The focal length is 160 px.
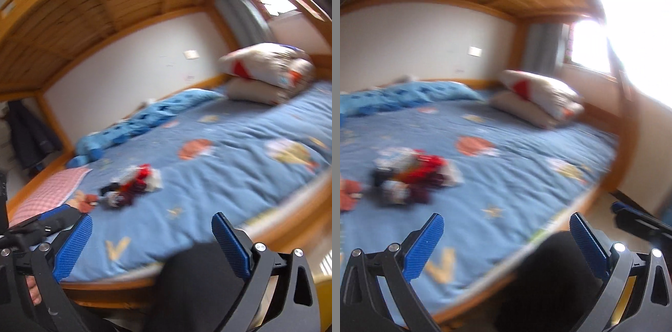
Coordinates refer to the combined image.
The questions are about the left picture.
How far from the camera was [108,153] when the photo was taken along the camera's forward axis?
1235 millimetres

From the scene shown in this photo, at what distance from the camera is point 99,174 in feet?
2.816

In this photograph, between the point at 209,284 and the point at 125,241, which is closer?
the point at 209,284

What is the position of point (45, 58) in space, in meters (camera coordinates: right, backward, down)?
(-0.957, -0.776, -0.917)

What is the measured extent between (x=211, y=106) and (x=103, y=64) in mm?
1081

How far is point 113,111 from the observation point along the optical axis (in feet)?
4.589

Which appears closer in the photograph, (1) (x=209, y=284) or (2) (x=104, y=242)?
(1) (x=209, y=284)

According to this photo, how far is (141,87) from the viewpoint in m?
1.344

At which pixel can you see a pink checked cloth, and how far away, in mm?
(52, 189), 710 mm

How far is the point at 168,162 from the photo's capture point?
1.899 feet

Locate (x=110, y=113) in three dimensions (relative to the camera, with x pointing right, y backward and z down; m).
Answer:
(-0.533, -1.403, -0.512)

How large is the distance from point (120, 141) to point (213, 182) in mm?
1101

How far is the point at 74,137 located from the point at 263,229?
1.711 metres

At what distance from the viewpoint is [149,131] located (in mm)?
1242

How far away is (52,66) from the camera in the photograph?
968 millimetres

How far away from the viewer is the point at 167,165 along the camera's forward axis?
56.6 centimetres

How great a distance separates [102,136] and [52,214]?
4.054ft

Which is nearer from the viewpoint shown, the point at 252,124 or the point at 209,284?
the point at 209,284
